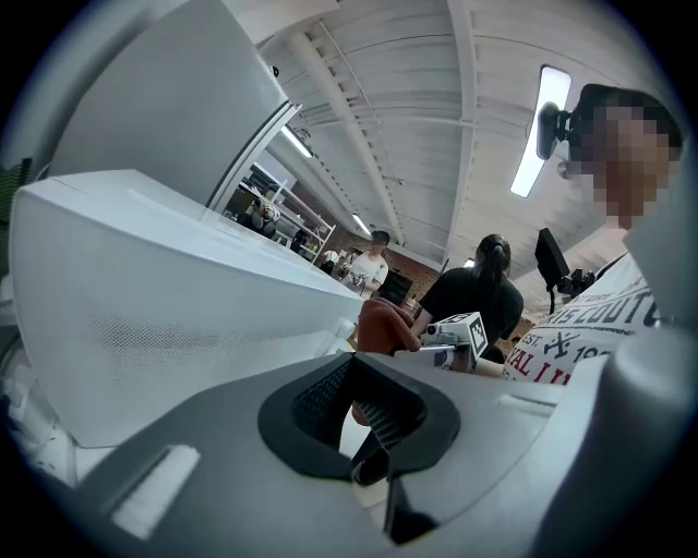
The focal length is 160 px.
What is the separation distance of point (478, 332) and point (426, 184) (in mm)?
2932

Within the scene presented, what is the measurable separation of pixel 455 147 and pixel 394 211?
229.0 cm

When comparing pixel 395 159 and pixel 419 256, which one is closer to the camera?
pixel 395 159

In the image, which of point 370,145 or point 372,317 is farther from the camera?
point 370,145

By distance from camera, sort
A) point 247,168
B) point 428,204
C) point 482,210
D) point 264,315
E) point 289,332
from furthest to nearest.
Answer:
point 428,204 → point 482,210 → point 247,168 → point 289,332 → point 264,315

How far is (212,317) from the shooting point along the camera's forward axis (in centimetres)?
10.3

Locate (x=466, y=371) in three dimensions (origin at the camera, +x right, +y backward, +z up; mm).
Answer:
(174, -196, -143)

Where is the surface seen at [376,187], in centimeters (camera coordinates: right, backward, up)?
(52.1, -295.9, 171.4)

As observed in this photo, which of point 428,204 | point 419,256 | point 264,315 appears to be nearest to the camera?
point 264,315

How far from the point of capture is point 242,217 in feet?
5.508

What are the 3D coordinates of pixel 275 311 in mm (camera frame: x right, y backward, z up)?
(-76, -157, -36)

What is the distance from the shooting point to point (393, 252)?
14.695 ft

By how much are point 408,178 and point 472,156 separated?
3.940 ft

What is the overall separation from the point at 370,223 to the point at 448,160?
106.40 inches

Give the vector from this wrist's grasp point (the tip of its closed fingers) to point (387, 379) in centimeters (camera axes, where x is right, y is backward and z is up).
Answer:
(1.1, 3.7, 0.1)

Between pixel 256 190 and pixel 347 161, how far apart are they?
6.065 ft

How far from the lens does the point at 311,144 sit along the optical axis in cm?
281.3

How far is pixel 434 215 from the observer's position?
308.5cm

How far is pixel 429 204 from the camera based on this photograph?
9.413ft

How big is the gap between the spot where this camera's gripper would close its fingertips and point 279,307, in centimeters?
9.6

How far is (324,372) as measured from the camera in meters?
0.080

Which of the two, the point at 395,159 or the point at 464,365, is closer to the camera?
the point at 464,365

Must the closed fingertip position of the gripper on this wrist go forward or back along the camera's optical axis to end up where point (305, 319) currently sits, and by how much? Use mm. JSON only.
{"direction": "forward", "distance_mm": 100}

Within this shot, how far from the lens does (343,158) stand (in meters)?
2.860

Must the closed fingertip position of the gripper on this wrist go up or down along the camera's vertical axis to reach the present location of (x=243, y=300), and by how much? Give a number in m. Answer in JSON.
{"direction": "up", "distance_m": 0.033}

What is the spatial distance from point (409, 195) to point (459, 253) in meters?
2.126

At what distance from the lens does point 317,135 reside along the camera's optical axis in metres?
2.464
